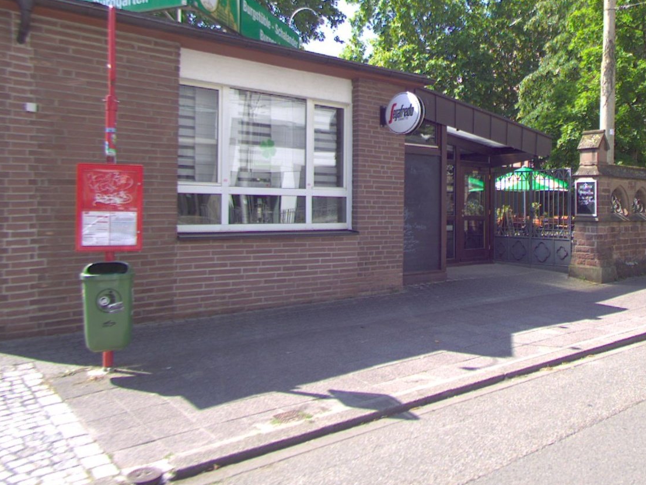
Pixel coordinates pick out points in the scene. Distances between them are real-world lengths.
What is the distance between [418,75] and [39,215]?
5.52 meters

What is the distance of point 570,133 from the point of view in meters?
15.1

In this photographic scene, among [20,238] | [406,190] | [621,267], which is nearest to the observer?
[20,238]

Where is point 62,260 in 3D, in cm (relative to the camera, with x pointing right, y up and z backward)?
(-275, -17, -666)

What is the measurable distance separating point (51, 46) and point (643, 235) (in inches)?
438

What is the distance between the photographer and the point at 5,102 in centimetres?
629

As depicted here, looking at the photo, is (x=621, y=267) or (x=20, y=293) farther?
(x=621, y=267)

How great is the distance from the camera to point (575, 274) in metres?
10.9

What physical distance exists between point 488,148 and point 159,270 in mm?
8094

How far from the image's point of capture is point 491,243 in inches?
503

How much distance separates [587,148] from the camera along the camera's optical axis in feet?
35.3

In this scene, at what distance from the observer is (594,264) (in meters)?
10.7

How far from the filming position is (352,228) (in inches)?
351

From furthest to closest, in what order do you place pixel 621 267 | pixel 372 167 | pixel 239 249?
pixel 621 267, pixel 372 167, pixel 239 249

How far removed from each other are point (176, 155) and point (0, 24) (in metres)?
2.31

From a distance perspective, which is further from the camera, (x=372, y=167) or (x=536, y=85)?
(x=536, y=85)

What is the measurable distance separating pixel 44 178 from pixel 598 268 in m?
9.19

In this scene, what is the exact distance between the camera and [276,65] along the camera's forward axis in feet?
26.7

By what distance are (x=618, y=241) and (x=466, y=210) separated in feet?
11.2

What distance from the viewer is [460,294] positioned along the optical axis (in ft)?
29.1

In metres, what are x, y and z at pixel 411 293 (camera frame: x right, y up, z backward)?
(1.38, -0.75, -8.99)

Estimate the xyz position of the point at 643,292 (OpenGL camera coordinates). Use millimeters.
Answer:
(5431, -841, -9295)
